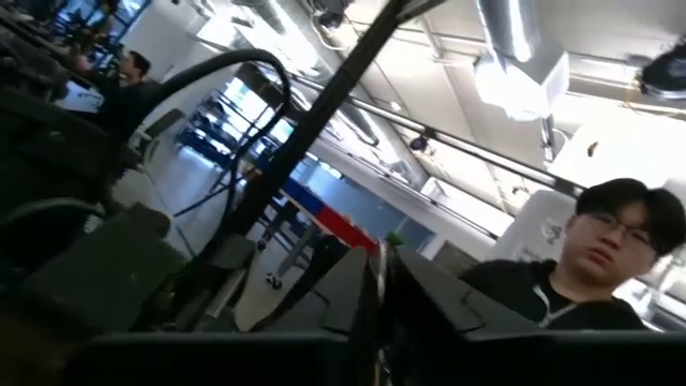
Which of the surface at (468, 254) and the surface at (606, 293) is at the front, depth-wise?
The surface at (606, 293)
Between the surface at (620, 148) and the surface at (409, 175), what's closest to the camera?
The surface at (620, 148)
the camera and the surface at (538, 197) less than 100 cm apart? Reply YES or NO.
NO
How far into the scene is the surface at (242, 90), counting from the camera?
498 cm
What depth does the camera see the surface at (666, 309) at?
350 cm
